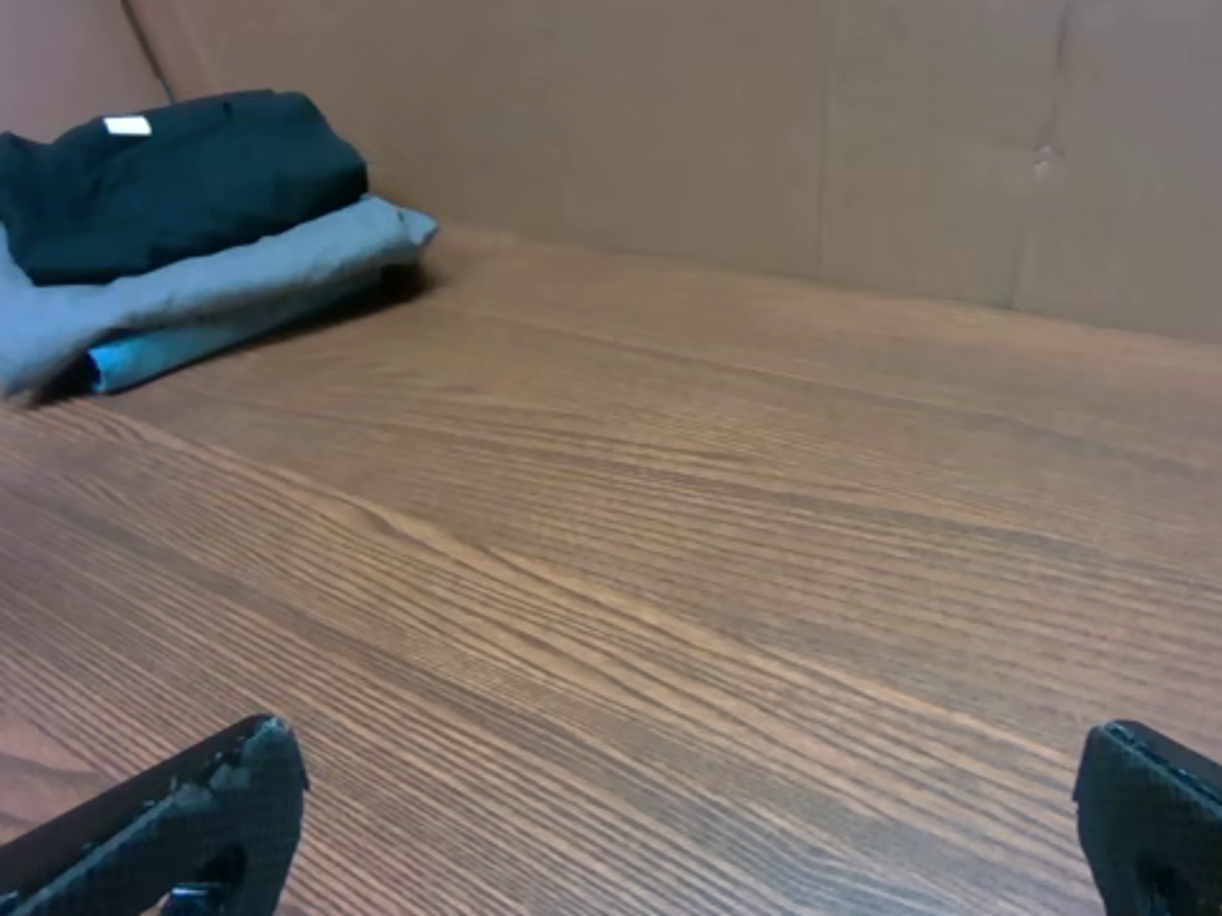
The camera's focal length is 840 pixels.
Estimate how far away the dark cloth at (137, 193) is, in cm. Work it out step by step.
Physical size ≈ 23.9 cm
Edges: (1, 218), (357, 154)
Size in the image = √((357 − 1)² + (218 − 154)²) = 362 px
Distance = focal length × physical size ÷ size in the image = 840 × 23.9 ÷ 362 = 55.5 cm
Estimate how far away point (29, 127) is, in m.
0.82
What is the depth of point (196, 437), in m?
0.49
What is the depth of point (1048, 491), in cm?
41.5
